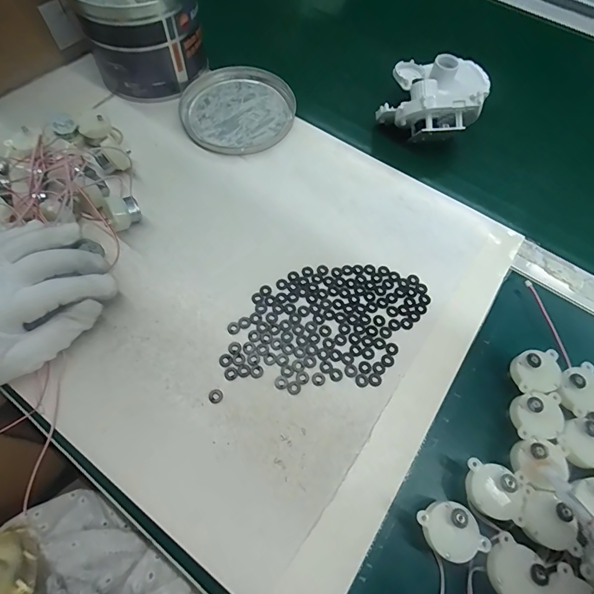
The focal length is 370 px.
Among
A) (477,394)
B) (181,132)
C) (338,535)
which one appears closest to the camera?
(338,535)

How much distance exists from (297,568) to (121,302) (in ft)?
0.786

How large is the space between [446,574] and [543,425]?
120mm

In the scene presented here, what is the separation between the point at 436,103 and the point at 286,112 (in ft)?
0.538

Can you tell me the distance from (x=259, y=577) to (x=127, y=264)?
0.873 ft

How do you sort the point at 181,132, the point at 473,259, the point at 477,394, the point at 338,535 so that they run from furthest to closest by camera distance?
the point at 181,132 > the point at 473,259 > the point at 477,394 > the point at 338,535

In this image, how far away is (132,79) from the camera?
393 millimetres

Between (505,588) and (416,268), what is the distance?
0.231 metres

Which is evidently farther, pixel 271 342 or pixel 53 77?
pixel 53 77

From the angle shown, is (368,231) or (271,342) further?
(368,231)

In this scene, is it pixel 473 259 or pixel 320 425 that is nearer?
pixel 320 425

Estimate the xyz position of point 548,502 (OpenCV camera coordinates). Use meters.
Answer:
(0.165, 0.134, 0.253)

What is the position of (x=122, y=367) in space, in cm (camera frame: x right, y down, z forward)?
(-13.9, 5.6, 29.7)

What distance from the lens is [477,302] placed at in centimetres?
33.5

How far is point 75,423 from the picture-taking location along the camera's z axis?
0.917 ft

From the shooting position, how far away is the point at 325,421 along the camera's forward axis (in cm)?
29.0

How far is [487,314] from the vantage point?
1.090 ft

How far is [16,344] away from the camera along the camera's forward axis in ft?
0.878

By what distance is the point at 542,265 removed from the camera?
0.355 metres

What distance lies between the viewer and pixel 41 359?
0.911ft

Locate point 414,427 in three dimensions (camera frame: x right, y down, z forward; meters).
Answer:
(0.090, 0.099, 0.292)

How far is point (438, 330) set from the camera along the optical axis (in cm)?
32.4

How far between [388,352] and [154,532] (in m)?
0.213
